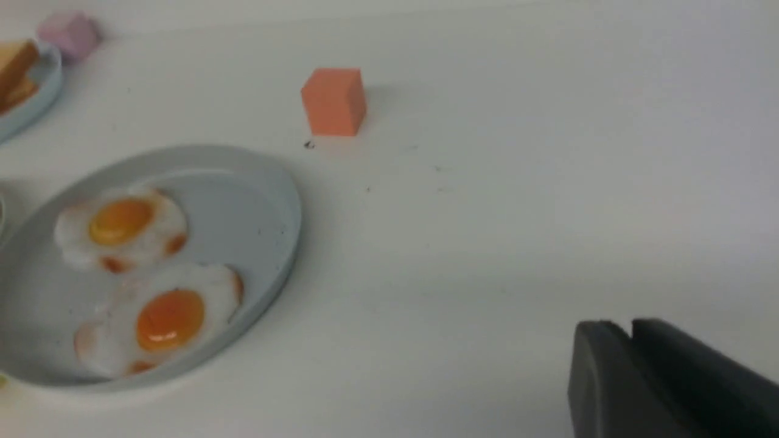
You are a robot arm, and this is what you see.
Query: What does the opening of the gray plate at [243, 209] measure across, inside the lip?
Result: 18.3 centimeters
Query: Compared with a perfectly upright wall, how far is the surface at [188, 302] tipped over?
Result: 80°
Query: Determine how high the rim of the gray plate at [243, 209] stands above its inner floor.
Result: 1.5 centimeters
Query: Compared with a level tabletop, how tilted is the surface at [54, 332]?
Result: 2°
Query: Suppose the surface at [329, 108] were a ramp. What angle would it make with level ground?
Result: 89°
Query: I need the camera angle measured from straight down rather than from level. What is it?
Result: 47°
